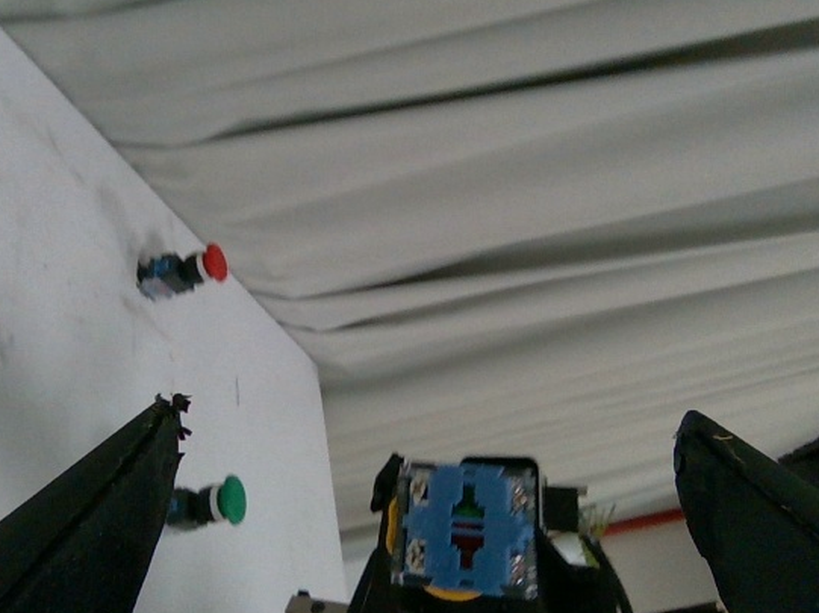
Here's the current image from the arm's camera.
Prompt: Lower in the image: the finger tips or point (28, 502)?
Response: point (28, 502)

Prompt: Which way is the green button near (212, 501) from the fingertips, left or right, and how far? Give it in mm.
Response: 128 millimeters to the left

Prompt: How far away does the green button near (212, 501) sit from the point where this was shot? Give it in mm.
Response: ~461 millimeters

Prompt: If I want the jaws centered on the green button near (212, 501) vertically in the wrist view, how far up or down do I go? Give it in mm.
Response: 310 millimeters down

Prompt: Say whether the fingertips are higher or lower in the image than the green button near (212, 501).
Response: higher

